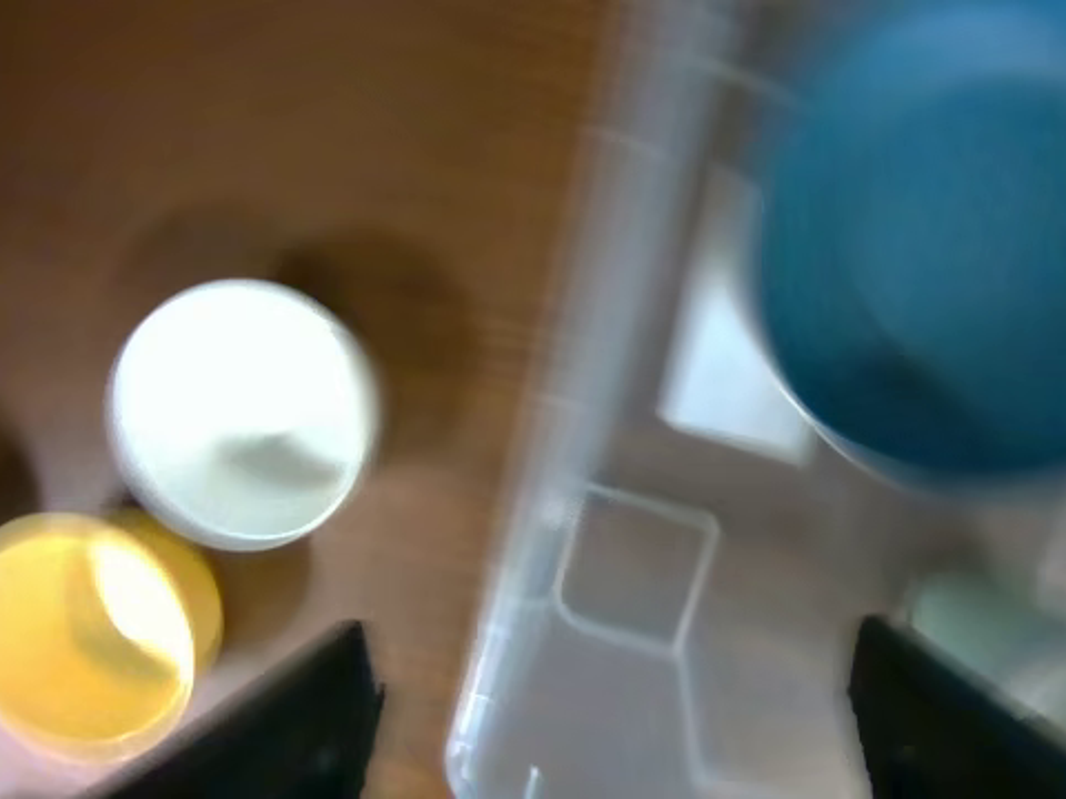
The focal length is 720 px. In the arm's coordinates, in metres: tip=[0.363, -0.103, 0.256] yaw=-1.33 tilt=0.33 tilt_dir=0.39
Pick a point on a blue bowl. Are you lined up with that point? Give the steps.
Blue bowl: pixel (1047, 165)
Spot straight below the gripper: (647, 398)
Offset right in the picture ~ 0.167 m
Offset up in the picture ~ 0.107 m
Picture right, in the arm's axes = (cos(yaw), sin(yaw)) = (cos(-1.33), sin(-1.33)) = (0.238, -0.971)
Picture up, in the arm's axes = (-sin(yaw), cos(yaw)) = (0.971, 0.238)
Move = offset right * picture right + offset up * picture up = 0.167 * (0.238, -0.971) + 0.107 * (0.971, 0.238) = (0.144, -0.137) m
New position = tip + move = (0.363, -0.103) + (0.144, -0.137) = (0.507, -0.240) m
Length of the move = sqrt(0.144**2 + (-0.137)**2) = 0.199 m
Lined up (within 0.02 m)? 0.199 >= 0.02, so no
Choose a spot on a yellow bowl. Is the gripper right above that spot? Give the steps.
Yellow bowl: pixel (74, 635)
Spot straight below the gripper: (647, 398)
Offset right in the picture ~ -0.308 m
Offset up in the picture ~ -0.132 m
Picture right, in the arm's axes = (cos(yaw), sin(yaw)) = (cos(-1.33), sin(-1.33)) = (0.238, -0.971)
Picture up, in the arm's axes = (-sin(yaw), cos(yaw)) = (0.971, 0.238)
Move = offset right * picture right + offset up * picture up = -0.308 * (0.238, -0.971) + (-0.132) * (0.971, 0.238) = (-0.201, 0.268) m
New position = tip + move = (0.363, -0.103) + (-0.201, 0.268) = (0.162, 0.165) m
Length of the move = sqrt((-0.201)**2 + 0.268**2) = 0.335 m
Lined up (within 0.02 m)? 0.335 >= 0.02, so no
